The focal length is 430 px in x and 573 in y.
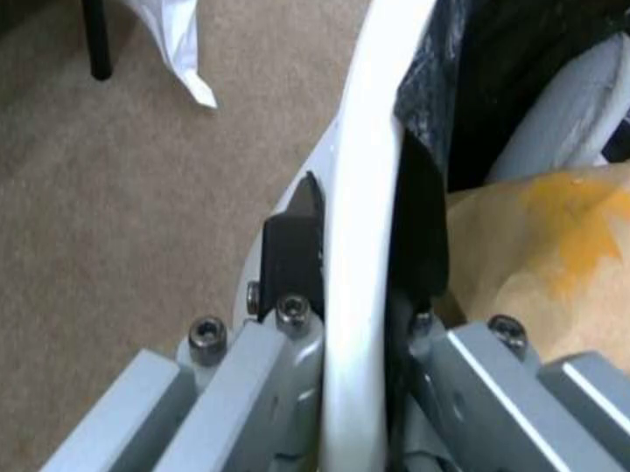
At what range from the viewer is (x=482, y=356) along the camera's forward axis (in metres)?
0.087

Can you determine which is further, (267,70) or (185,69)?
(267,70)

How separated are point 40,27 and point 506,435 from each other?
0.647m

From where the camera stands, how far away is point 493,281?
0.156m

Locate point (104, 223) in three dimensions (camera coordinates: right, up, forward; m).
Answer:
(-0.239, 0.011, 0.470)

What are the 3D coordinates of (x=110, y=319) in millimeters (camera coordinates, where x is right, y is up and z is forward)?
(-214, -65, 437)

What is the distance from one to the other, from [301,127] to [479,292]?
467 mm

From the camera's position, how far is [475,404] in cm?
8.5

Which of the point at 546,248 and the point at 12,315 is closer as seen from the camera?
the point at 546,248

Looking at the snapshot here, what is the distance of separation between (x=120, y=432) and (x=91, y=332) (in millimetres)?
409

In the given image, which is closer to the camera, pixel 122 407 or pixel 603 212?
pixel 122 407

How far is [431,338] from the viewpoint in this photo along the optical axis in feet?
0.338

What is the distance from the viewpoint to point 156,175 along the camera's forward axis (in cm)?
50.8

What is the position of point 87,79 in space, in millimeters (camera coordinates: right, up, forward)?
(-295, 152, 526)

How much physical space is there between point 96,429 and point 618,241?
0.145m

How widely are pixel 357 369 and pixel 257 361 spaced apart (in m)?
0.023

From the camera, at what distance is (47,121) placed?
49.0 centimetres

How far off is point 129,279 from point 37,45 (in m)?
0.280

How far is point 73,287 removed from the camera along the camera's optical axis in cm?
43.6

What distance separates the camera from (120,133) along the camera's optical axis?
0.514m

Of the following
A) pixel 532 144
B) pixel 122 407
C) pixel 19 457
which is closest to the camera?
pixel 122 407

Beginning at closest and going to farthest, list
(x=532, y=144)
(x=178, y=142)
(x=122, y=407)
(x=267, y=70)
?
(x=122, y=407), (x=532, y=144), (x=178, y=142), (x=267, y=70)

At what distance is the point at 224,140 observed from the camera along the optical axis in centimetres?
55.4
